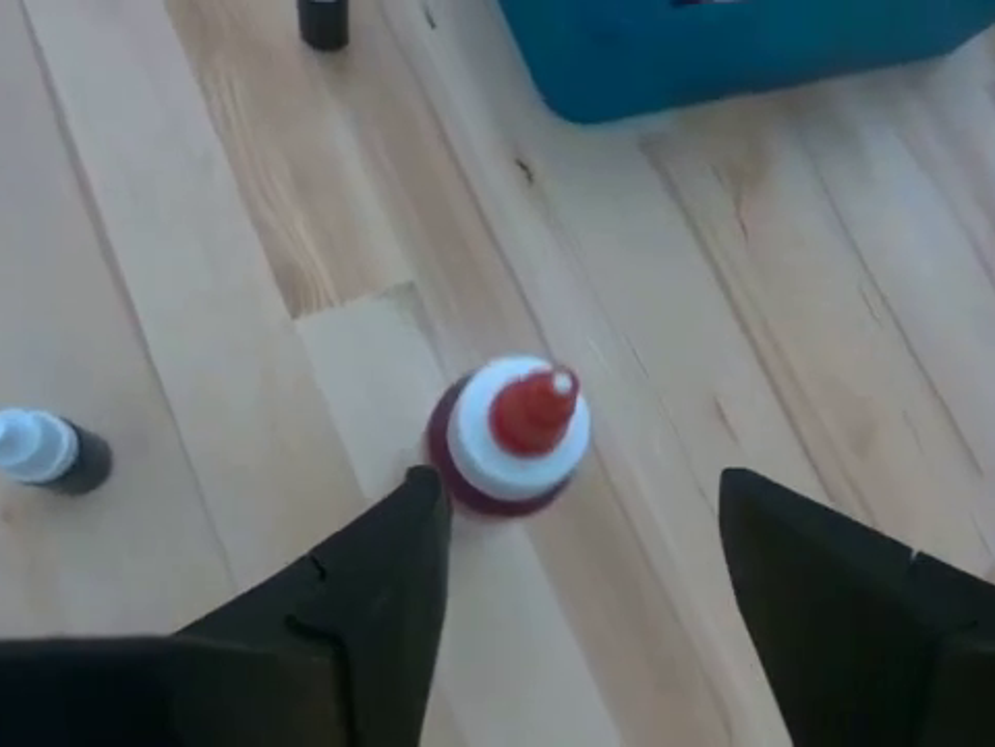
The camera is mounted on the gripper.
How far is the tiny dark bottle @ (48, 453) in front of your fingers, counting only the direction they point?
Approx. 52 mm
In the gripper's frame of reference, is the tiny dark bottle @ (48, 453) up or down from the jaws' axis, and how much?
20 mm down
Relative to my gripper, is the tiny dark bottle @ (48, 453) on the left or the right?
Left
